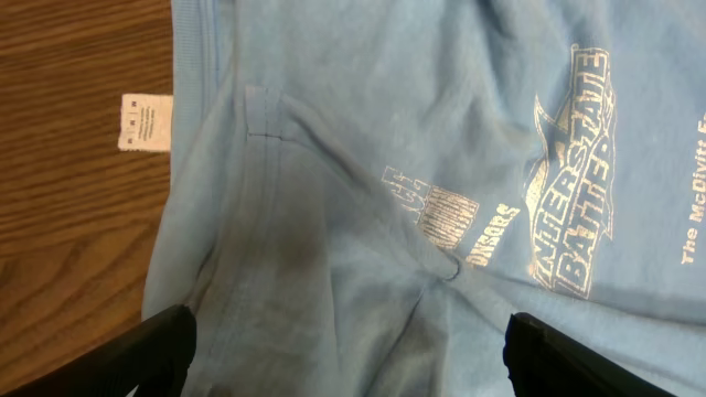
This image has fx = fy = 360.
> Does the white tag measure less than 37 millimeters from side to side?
yes
